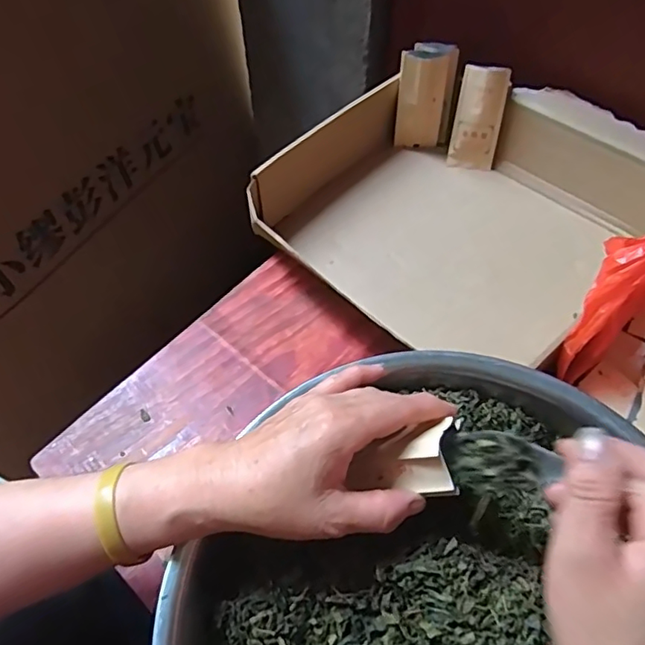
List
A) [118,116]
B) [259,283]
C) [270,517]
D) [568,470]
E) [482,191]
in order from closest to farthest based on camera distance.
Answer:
[568,470], [270,517], [259,283], [482,191], [118,116]

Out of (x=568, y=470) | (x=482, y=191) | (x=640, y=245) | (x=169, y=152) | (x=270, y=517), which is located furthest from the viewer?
(x=169, y=152)

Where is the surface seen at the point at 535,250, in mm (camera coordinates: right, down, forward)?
(231, -78, 586)

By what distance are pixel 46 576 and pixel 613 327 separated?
433mm

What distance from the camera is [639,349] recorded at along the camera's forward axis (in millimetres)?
459

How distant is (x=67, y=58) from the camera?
665 mm

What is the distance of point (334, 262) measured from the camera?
1.865ft

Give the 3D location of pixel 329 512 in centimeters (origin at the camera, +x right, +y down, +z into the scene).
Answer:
(0.4, 10.3, 29.3)

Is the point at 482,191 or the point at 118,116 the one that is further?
the point at 118,116

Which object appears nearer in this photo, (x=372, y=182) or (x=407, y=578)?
(x=407, y=578)

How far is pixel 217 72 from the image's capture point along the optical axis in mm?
827

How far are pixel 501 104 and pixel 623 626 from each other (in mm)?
522

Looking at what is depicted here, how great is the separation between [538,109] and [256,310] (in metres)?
0.375

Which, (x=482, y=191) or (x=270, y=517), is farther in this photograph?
(x=482, y=191)

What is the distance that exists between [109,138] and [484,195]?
51.6 centimetres

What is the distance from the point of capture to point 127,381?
491 millimetres

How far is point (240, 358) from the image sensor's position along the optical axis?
1.678ft

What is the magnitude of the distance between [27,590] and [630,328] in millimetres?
491

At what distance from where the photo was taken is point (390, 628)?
318mm

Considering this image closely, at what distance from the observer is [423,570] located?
309mm

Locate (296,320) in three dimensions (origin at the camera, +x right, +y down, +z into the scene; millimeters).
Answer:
(-26, -2, 533)

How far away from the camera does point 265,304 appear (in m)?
0.544

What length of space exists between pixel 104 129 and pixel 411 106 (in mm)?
425
